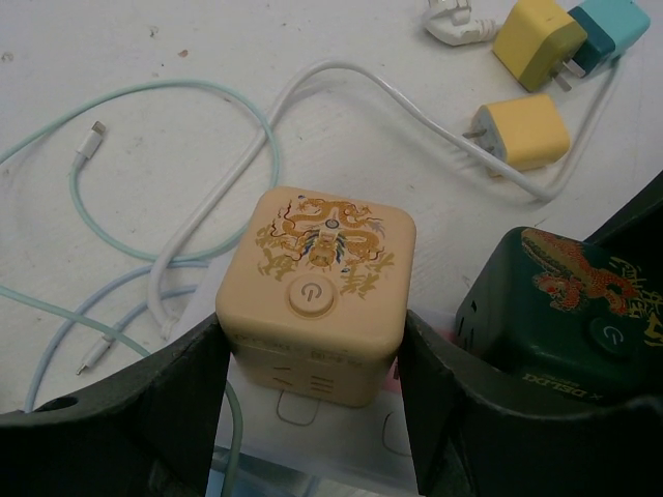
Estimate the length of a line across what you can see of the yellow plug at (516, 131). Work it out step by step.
Actual span ≈ 4.2 cm
Endpoints: (510, 100), (524, 170)
Span in pixels = √((524 - 510)² + (170 - 100)²) = 71 px
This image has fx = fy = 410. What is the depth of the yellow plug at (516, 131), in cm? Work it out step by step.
Distance from the camera = focal length · actual span / span in pixels = 410 · 4.2 / 71 = 24.3 cm
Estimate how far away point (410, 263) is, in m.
0.13
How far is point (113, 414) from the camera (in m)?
0.07
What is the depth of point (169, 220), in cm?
22.8
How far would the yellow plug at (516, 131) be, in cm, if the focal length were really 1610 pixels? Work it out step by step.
Distance from the camera = focal length · actual span / span in pixels = 1610 · 4.2 / 71 = 95.2 cm
